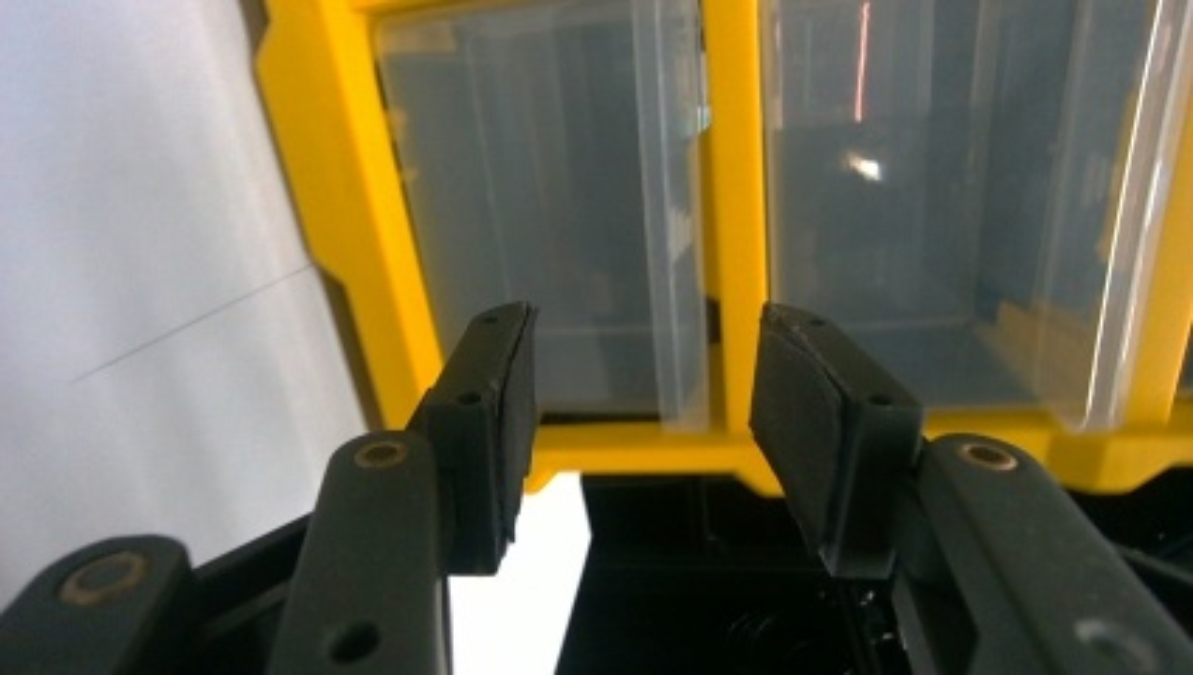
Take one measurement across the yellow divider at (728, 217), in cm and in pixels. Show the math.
Real size: about 1.3 cm
Endpoints: (709, 218), (762, 217)
Size in pixels = sqrt((762 - 709)^2 + (218 - 217)^2) = 53 px
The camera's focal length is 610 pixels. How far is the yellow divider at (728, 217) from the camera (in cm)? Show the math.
Distance = focal length * real size / size in pixels = 610 * 1.3 / 53 = 15.0 cm
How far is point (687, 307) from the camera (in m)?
0.16
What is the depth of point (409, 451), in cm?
7.2
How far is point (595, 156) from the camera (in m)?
0.15
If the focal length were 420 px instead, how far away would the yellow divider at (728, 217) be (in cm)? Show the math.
Distance = focal length * real size / size in pixels = 420 * 1.3 / 53 = 10.3 cm
